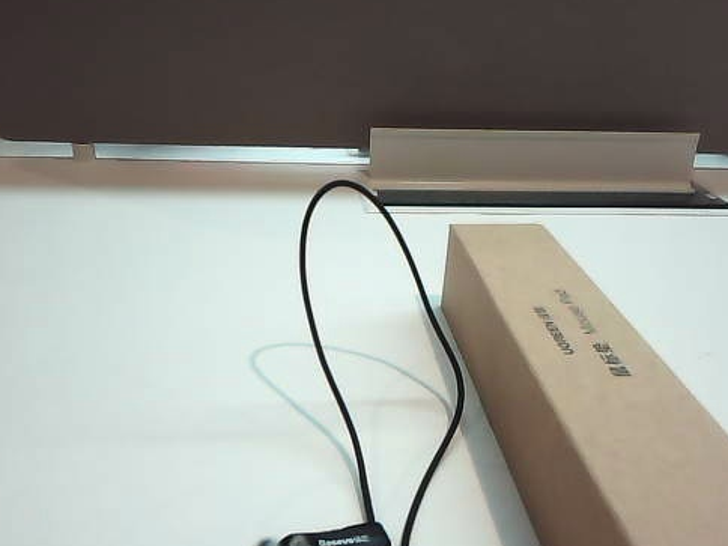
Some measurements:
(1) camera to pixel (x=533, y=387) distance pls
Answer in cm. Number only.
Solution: 31.1
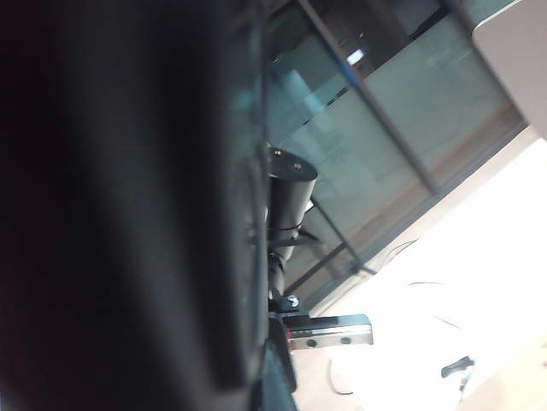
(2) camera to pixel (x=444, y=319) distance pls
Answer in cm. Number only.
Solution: 65.6
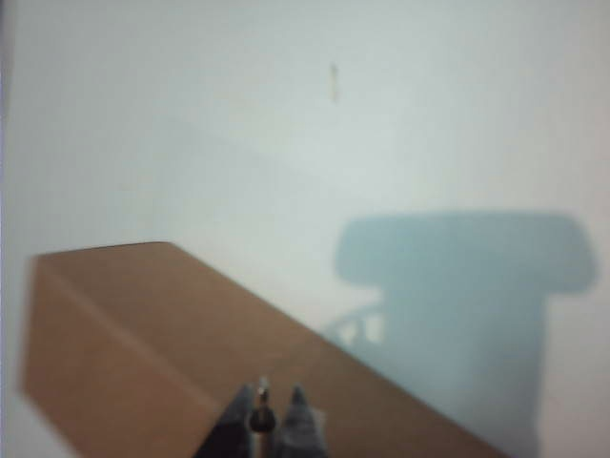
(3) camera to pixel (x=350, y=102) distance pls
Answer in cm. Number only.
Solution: 16.2
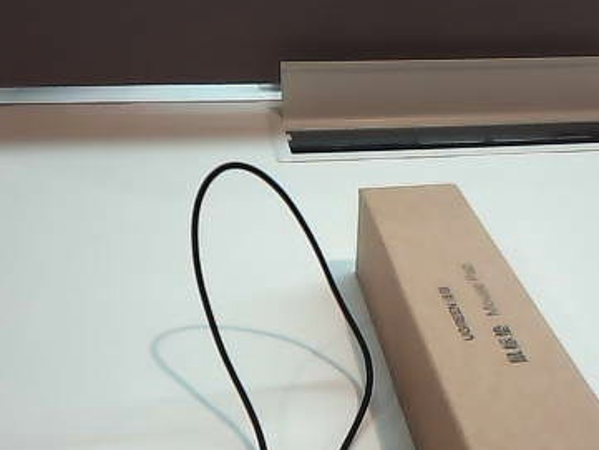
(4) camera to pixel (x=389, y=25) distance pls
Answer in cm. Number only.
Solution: 76.0
